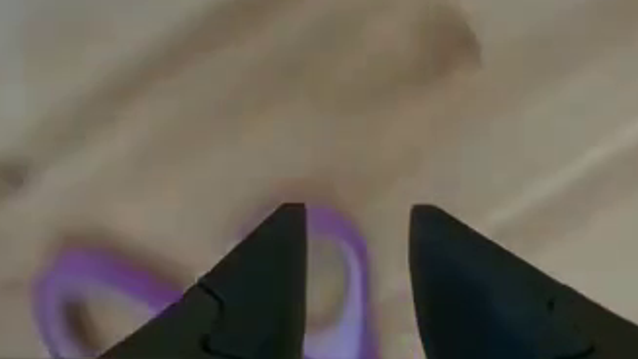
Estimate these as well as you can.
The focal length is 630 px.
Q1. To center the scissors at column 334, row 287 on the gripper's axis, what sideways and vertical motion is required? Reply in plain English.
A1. In gripper coordinates, pointing the fingers straight at the scissors at column 334, row 287 calls for a shift of 0.1 in to the left and 1.5 in down.

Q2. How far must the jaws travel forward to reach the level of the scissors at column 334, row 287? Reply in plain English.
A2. The fingertips would come level with the scissors at column 334, row 287 after a forward move of 1.7 in.

